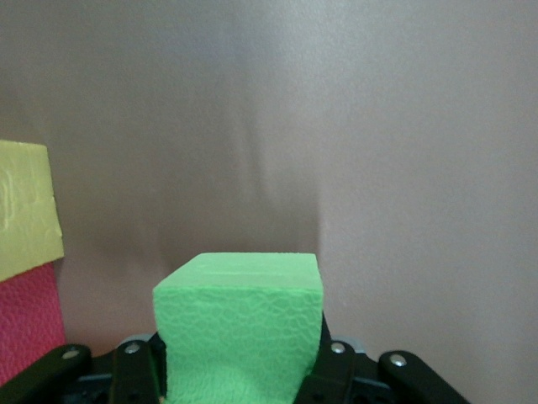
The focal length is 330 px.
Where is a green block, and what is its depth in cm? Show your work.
Location: (238, 315)
Opposite edges: (157, 328), (319, 328)
Size in the image = 319 - 157 = 162 px
Actual size ≈ 5.6 cm
Distance from the camera = focal length * actual size / size in the image = 330 * 5.6 / 162 = 11.4 cm
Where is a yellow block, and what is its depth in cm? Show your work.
Location: (30, 231)
Opposite edges: (31, 144), (31, 268)
Size in the image = 268 - 144 = 124 px
Actual size ≈ 6.3 cm
Distance from the camera = focal length * actual size / size in the image = 330 * 6.3 / 124 = 16.8 cm
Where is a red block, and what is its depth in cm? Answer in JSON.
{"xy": [30, 313], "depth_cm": 16.6}
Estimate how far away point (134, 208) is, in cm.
18.2
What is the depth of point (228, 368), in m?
0.111
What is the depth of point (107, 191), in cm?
18.1
